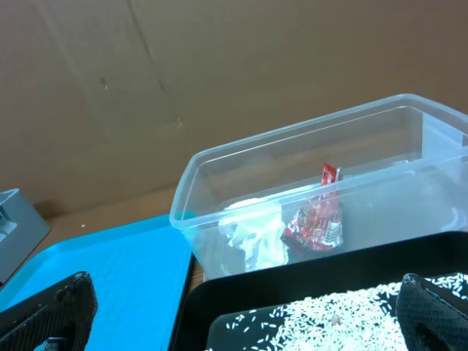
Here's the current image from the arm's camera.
> Gripper needs to go left or right to reach the black tray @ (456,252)? Return JSON.
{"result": "right"}
> tool tip to the red wrapper, distance please
In centimeters, please. Return JSON.
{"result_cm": 22.5}
> remaining fingertip advance to the black tray (centimeters)? Return JSON.
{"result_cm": 15.2}
